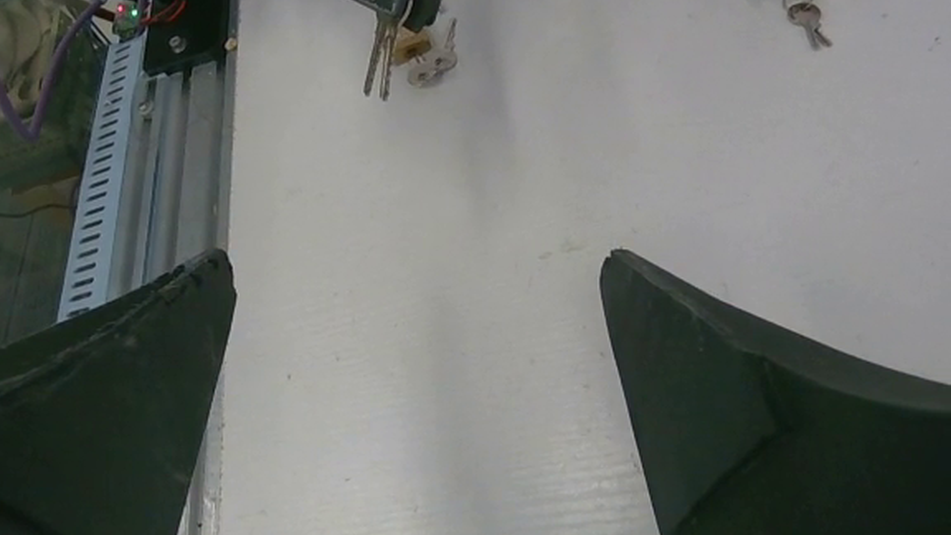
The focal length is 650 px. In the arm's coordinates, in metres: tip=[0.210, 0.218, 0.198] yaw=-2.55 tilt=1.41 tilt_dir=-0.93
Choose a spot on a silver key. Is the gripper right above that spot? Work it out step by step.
Silver key: at (806, 14)
Going straight down, the gripper lands at: (536, 411)
Gap right in the image ≈ 0.168 m
Gap up in the image ≈ 0.203 m
Image right, in the arm's axes = (cos(yaw), sin(yaw)) = (cos(-2.55), sin(-2.55)) = (-0.830, -0.558)
Image up, in the arm's axes = (-sin(yaw), cos(yaw)) = (0.558, -0.830)
Move = gap right × image right + gap up × image up = 0.168 × (-0.830, -0.558) + 0.203 × (0.558, -0.830) = (-0.026, -0.262) m
Goal = tip + move = (0.210, 0.218) + (-0.026, -0.262) = (0.184, -0.044) m
Length of the move = √((-0.026)² + (-0.262)²) = 0.263 m
Lined up (within 0.02 m)? 0.263 ≥ 0.02, so no
